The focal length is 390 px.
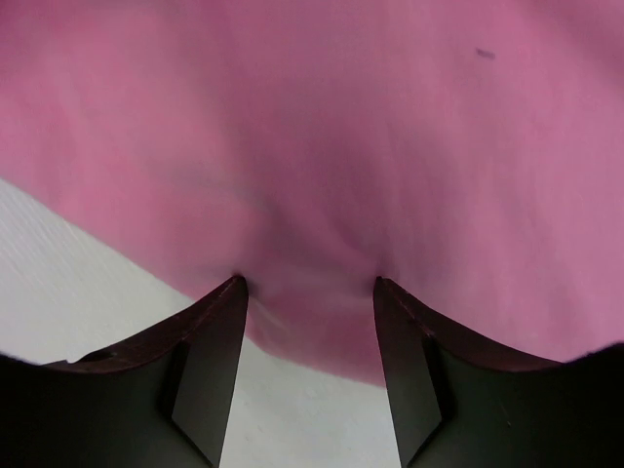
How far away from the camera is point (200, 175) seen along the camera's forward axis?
13.8 centimetres

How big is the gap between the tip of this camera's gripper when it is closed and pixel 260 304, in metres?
0.02

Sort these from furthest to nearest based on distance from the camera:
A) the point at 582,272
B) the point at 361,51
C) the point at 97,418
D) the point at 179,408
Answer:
1. the point at 582,272
2. the point at 361,51
3. the point at 179,408
4. the point at 97,418

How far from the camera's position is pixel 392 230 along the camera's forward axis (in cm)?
14.2

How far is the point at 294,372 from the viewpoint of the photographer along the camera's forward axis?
0.17 metres

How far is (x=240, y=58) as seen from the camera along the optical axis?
0.12 m

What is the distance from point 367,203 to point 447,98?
4.3 cm

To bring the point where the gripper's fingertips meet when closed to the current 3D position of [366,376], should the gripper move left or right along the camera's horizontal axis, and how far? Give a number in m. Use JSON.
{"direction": "right", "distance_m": 0.025}

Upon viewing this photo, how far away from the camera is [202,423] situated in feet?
0.30

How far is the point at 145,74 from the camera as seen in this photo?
0.12 m

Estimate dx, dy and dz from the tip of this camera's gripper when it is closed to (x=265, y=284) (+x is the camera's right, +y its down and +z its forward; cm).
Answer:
(-1.7, 0.0, 0.5)

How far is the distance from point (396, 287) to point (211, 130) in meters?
0.08

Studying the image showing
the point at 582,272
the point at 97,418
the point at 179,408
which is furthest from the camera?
the point at 582,272

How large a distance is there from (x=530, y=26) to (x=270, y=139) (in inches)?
3.43

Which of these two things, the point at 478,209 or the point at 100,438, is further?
the point at 478,209

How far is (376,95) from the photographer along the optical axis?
0.12 metres

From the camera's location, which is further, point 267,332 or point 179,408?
point 267,332

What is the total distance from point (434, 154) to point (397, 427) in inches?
3.44

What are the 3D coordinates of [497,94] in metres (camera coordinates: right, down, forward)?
(0.060, -0.044, 0.121)

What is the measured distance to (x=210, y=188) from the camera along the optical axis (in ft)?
0.46

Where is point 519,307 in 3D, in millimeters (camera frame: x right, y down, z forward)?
(83, 30, 151)

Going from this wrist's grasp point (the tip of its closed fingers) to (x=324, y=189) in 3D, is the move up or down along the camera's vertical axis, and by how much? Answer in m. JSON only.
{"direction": "up", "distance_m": 0.036}

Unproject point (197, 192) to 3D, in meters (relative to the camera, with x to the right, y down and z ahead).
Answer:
(-0.041, -0.015, 0.140)

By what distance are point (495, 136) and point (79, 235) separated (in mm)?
157

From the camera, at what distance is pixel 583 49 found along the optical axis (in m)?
0.12

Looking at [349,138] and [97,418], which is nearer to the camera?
[97,418]

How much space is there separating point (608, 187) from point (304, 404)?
14.8 cm
